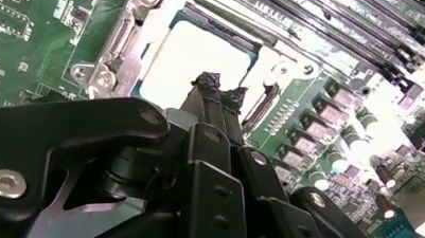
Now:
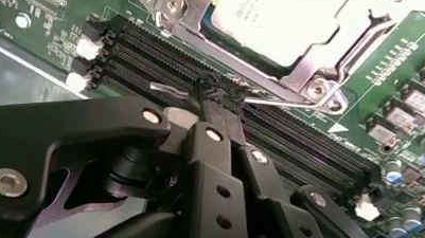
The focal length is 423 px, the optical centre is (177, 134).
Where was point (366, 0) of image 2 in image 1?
[260, 73]
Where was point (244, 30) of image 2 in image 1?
[167, 99]
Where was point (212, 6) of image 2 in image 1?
[140, 81]
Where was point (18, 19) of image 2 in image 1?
out of view
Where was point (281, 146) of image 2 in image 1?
hidden
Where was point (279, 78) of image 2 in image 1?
hidden
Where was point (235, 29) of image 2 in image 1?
[160, 98]
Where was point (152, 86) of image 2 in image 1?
hidden
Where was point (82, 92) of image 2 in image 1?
hidden
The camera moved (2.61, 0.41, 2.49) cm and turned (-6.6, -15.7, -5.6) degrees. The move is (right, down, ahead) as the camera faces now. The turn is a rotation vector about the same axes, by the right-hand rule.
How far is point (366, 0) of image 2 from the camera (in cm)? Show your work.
In image 1: (260, 73)
Lens distortion: small
Corrected for the turn = (260, 73) rotated by (6.6, 15.7, 5.6) degrees = (404, 29)
Parallax in x = 404 - 366 = 38 px
Pixels from centre = 404 - 177 = 227 px
Depth = (focal length * move right - pixels from centre * move ahead) / parallax = (423 * 2.61 - 227 * 2.49) / 38 = (1104.03 - 565.23) / 38 = 538.8 / 38 = 14.2 cm
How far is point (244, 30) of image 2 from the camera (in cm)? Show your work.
In image 1: (167, 99)
Lens distortion: small
Corrected for the turn = (167, 99) rotated by (6.6, 15.7, 5.6) degrees = (292, 52)
Parallax in x = 292 - 244 = 48 px
Pixels from centre = 292 - 177 = 115 px
Depth = (focal length * move right - pixels from centre * move ahead) / parallax = (423 * 2.61 - 115 * 2.49) / 48 = (1104.03 - 286.35) / 48 = 817.68 / 48 = 17.0 cm
